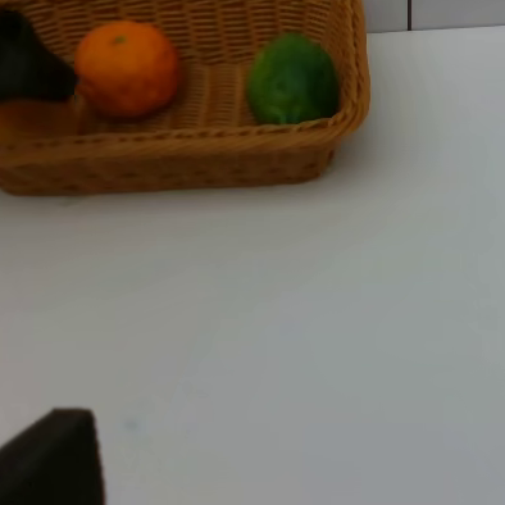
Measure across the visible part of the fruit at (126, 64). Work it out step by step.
Real size ≈ 7.0 cm
Edge pixels: (126, 21), (126, 118)
Size in the image = 118 − 21 = 97 px
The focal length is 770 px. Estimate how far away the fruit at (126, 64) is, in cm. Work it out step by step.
Depth = focal length × real size / size in the image = 770 × 7.0 / 97 = 55.6 cm
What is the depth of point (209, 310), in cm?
46.5
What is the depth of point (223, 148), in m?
0.475
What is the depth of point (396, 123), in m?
0.584
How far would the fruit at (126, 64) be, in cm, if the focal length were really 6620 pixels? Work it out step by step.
Depth = focal length × real size / size in the image = 6620 × 7.0 / 97 = 477.7 cm
